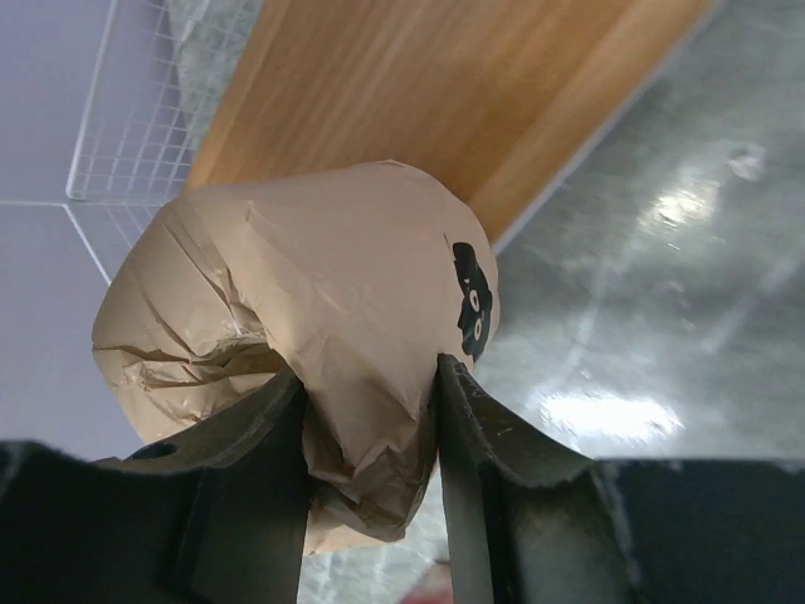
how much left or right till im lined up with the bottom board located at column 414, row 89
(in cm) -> Right: 1 centimetre.
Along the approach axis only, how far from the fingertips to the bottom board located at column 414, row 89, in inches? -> 6 inches.
